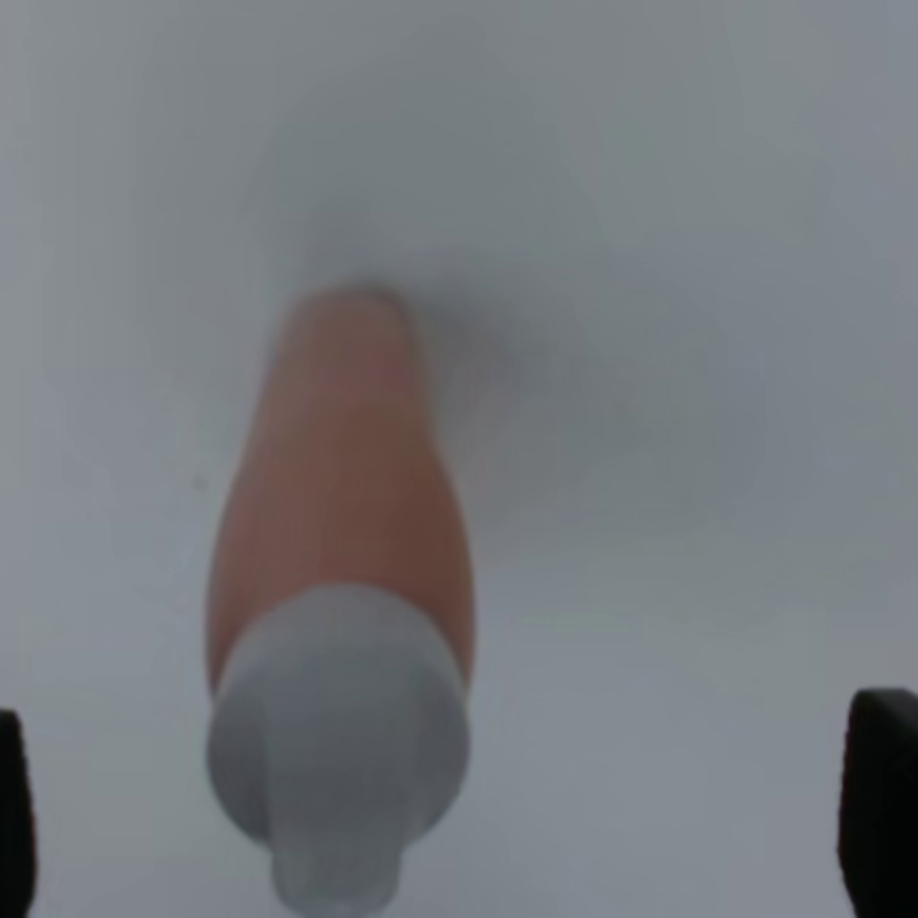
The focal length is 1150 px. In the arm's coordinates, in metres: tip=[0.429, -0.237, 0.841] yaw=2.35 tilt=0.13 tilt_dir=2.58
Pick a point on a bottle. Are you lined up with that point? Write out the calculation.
Bottle: pixel (341, 597)
Spot straight below the gripper: (415, 681)
Offset right in the image ≈ -0.007 m
Offset up in the image ≈ 0.006 m
Image right, in the arm's axes = (cos(yaw), sin(yaw)) = (cos(2.35), sin(2.35)) = (-0.703, 0.711)
Image up, in the arm's axes = (-sin(yaw), cos(yaw)) = (-0.711, -0.703)
Move = offset right × image right + offset up × image up = -0.007 × (-0.703, 0.711) + 0.006 × (-0.711, -0.703) = (0.001, -0.009) m
New position = tip + move = (0.429, -0.237) + (0.001, -0.009) = (0.430, -0.246) m
Distance to move = √(0.001² + (-0.009)²) = 0.009 m
Lined up (within 0.02 m)? 0.009 < 0.02, so yes
